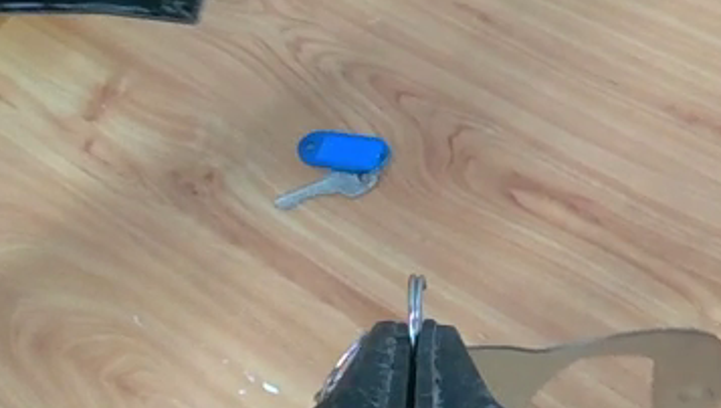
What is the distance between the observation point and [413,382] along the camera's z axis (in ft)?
0.370

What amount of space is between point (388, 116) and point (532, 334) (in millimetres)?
144

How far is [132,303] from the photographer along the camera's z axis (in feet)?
1.421

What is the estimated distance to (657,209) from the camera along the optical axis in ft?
1.326

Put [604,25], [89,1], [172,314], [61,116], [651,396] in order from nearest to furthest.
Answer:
1. [89,1]
2. [651,396]
3. [172,314]
4. [604,25]
5. [61,116]

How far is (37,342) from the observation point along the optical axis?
1.421 ft

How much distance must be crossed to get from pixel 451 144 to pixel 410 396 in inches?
13.57

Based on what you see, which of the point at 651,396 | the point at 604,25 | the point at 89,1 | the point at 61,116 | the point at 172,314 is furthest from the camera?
the point at 61,116

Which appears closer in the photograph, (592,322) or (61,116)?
(592,322)

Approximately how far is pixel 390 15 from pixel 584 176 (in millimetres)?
153

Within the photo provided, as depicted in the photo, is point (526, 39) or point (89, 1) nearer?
point (89, 1)

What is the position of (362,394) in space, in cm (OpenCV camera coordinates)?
(0.0, 2.4, 10.6)

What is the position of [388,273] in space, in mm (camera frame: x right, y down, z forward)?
(14, 34, 414)

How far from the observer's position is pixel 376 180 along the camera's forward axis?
443 mm

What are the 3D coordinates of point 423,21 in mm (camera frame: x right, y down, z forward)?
(36, -103, 492)

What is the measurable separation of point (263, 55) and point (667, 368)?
0.279 metres

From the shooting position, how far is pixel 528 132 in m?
0.440

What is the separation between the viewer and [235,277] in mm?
430

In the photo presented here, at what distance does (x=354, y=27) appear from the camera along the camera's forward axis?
499 millimetres

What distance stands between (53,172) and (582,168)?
0.934 ft

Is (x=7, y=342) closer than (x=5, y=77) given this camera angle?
Yes

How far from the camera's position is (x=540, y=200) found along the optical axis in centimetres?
41.8

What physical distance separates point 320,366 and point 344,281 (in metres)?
0.043
